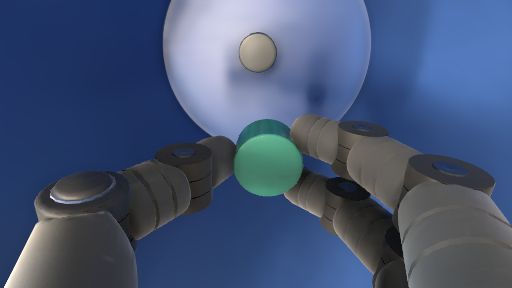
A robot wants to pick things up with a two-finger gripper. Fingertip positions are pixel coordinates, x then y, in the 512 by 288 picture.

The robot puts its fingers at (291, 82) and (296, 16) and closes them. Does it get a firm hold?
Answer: No

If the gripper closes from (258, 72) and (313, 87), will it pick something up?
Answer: No

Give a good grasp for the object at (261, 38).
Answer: [[229, 43], [286, 59]]

